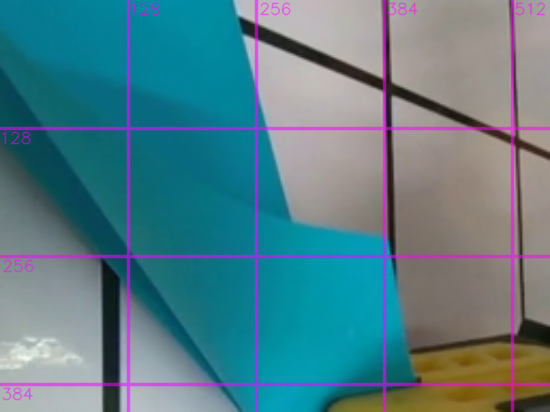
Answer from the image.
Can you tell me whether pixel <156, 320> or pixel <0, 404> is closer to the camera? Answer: pixel <0, 404>
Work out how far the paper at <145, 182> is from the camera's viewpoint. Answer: 124mm
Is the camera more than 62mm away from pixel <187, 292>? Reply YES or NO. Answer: YES
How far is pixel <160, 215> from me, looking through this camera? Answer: 125mm
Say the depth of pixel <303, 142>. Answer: 185mm
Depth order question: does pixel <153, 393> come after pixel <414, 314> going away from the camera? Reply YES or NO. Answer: NO
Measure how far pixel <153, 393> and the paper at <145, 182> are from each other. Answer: 46mm
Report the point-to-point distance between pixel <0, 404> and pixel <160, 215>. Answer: 41mm
